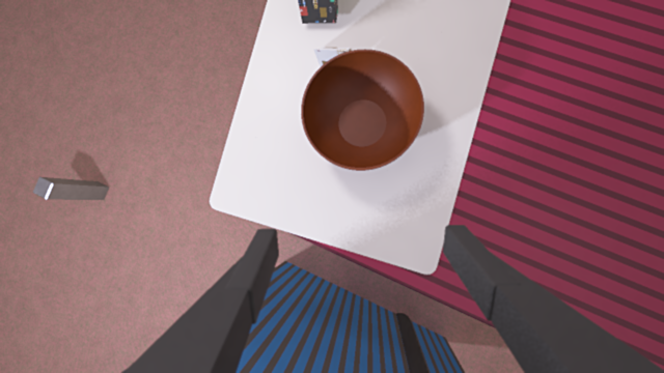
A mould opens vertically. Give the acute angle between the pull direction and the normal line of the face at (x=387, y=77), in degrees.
60 deg
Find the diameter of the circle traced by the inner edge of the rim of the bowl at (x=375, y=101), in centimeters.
16 centimetres
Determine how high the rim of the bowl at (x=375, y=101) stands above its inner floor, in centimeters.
7 centimetres
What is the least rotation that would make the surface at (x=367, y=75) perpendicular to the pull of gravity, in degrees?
54 deg
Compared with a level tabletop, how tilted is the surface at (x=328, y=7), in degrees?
67 deg
